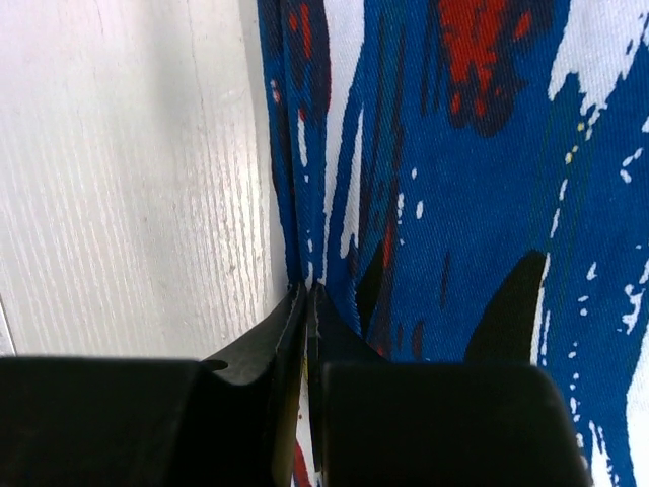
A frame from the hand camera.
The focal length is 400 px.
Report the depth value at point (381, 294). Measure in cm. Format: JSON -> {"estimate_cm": 14.2}
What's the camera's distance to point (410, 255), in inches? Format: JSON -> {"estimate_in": 5.4}
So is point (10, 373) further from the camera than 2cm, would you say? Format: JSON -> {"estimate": true}
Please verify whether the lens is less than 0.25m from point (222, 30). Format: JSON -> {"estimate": true}
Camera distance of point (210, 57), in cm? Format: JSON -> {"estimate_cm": 13.0}
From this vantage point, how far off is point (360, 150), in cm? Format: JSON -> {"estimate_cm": 12.9}
